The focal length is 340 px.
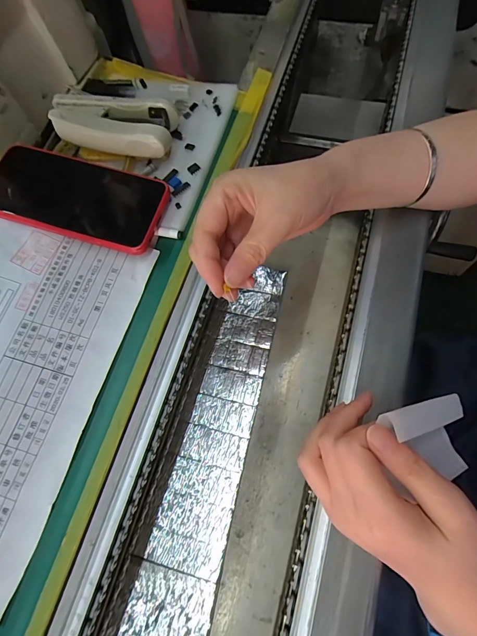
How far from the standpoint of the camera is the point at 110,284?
30.6 centimetres

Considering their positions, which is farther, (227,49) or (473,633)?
(227,49)

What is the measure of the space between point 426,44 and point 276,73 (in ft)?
0.915

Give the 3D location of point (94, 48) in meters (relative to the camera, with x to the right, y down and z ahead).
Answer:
(-0.206, -0.387, 0.493)

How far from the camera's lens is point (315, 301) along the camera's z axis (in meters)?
0.413

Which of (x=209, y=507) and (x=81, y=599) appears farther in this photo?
(x=209, y=507)

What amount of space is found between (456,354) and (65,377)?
42.9 centimetres

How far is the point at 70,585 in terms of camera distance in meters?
0.230

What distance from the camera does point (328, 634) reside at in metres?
0.210

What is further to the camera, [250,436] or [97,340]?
[250,436]

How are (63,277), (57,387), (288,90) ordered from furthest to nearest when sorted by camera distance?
(288,90) > (63,277) > (57,387)

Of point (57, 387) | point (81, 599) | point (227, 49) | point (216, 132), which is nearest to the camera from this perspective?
point (81, 599)

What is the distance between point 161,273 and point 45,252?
107 mm

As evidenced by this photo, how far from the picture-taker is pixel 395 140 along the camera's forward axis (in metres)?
0.261

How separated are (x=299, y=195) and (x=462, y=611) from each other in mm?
248

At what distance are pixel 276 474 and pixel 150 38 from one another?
0.554m

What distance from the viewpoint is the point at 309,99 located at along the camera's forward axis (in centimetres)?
53.0

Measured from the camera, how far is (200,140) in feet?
1.147

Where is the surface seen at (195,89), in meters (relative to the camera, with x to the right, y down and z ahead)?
(-0.047, -0.249, 0.374)

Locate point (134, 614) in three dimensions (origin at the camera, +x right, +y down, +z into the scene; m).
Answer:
(-0.094, 0.267, 0.310)

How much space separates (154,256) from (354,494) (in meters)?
0.244

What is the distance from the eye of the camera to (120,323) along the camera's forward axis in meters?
0.295

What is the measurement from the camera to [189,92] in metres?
0.374
